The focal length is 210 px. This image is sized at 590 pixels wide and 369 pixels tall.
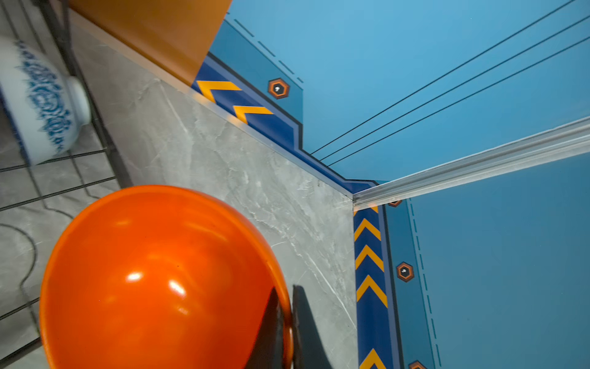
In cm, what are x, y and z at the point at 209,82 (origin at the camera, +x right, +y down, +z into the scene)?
(-16.1, -18.4, 42.2)

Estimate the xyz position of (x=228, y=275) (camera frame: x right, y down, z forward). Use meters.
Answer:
(-0.035, 0.052, 0.121)

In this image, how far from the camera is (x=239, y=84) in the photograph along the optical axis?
0.419 metres

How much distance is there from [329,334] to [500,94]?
0.549m

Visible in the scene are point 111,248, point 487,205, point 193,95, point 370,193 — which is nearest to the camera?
point 111,248

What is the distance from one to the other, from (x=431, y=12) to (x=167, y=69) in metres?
0.453

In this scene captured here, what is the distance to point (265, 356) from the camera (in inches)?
2.32

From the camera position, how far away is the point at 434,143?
19.03 inches

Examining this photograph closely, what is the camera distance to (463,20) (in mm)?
290

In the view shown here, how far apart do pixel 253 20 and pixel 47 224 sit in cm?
36.5

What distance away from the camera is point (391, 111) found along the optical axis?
42.9cm

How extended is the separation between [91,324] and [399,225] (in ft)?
2.153

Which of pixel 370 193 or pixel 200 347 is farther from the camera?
pixel 370 193

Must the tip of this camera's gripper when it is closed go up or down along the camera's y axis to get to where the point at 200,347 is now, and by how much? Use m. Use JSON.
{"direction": "down", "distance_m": 0.039}

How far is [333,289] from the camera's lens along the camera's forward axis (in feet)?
1.643

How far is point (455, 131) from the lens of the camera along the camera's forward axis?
1.472 ft

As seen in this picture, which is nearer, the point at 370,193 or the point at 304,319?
the point at 304,319

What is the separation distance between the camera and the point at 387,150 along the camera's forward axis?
0.526 meters

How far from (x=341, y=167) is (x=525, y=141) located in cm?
38.8

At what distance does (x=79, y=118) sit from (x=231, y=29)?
24.0 cm

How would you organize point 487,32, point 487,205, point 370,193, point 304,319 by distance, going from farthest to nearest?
point 370,193, point 487,205, point 487,32, point 304,319

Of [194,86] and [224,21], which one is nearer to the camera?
[224,21]

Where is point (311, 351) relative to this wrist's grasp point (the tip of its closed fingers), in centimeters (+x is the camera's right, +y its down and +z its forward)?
(0.8, -0.4, -3.4)

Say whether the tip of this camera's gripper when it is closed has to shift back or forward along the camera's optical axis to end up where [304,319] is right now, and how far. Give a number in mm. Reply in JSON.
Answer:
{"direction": "back", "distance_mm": 23}

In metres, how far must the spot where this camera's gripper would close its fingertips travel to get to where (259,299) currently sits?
0.021

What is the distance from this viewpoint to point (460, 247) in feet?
1.567

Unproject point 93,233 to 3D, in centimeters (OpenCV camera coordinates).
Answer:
(-9.2, 2.4, 9.8)
